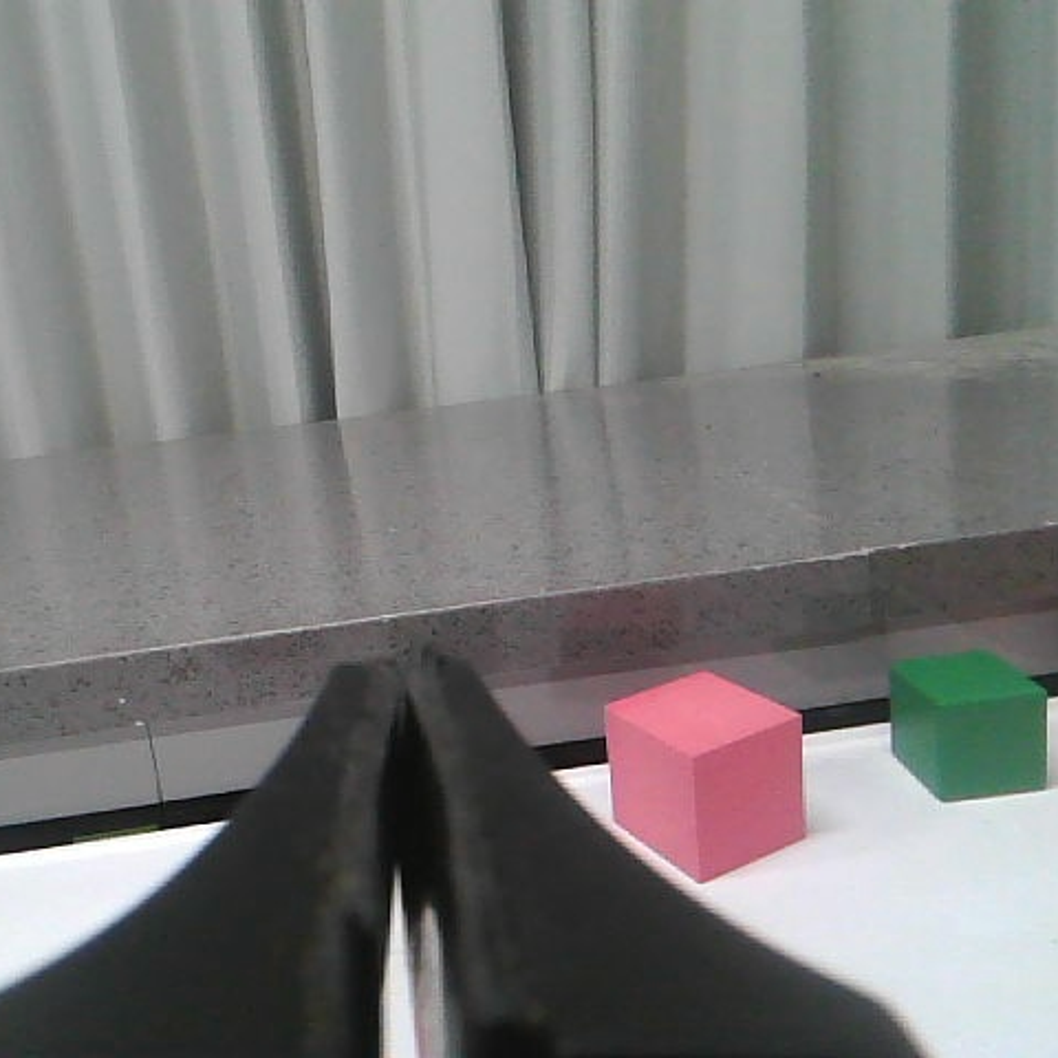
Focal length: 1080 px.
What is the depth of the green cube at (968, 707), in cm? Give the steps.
Actual size ≈ 6.9 cm
Endpoints: (966, 651), (973, 798)
Size in pixels = sqrt((973 - 966)^2 + (798 - 651)^2) = 147 px
Distance from the camera = focal length * actual size / size in pixels = 1080 * 6.9 / 147 = 50.7 cm
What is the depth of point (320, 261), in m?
1.169
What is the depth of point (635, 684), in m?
0.566
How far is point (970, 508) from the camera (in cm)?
59.7
